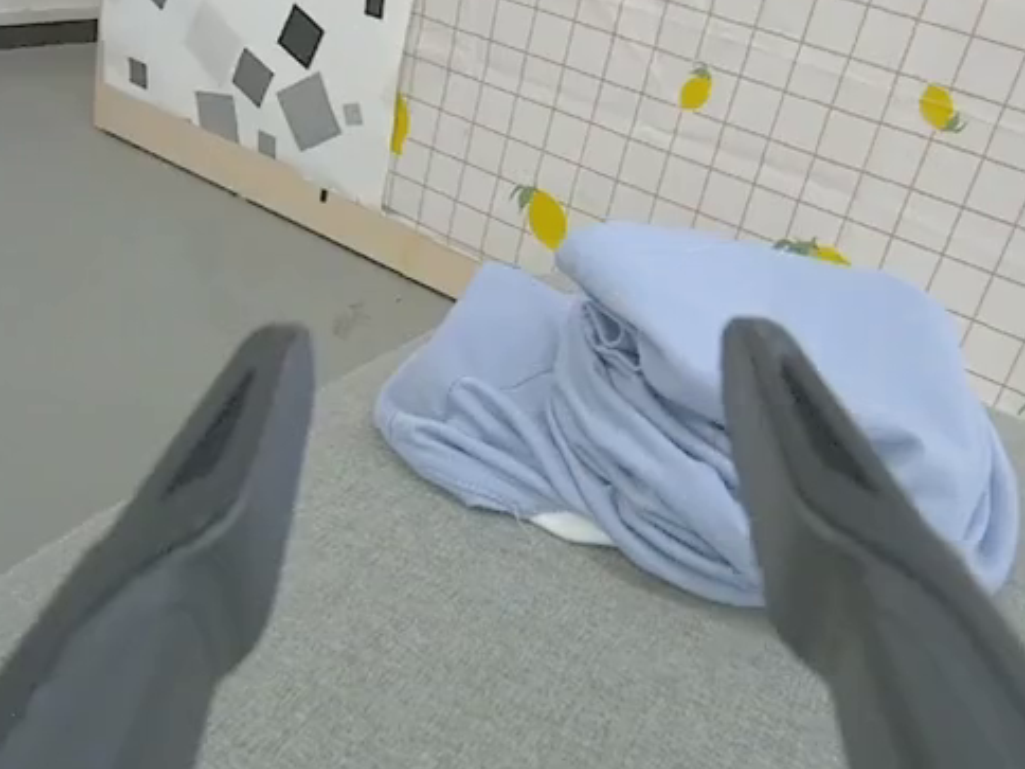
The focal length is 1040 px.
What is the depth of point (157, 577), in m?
0.077
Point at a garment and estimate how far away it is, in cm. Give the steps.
Pixel: (549, 407)
Opposite edges: (672, 584), (746, 247)
Size in pixels = sqrt((746 - 672)^2 + (584 - 247)^2) = 345 px
Actual size: about 13.0 cm
Distance = focal length * actual size / size in pixels = 1040 * 13.0 / 345 = 39.2 cm
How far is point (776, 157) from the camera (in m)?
1.089
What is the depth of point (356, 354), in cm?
120.5
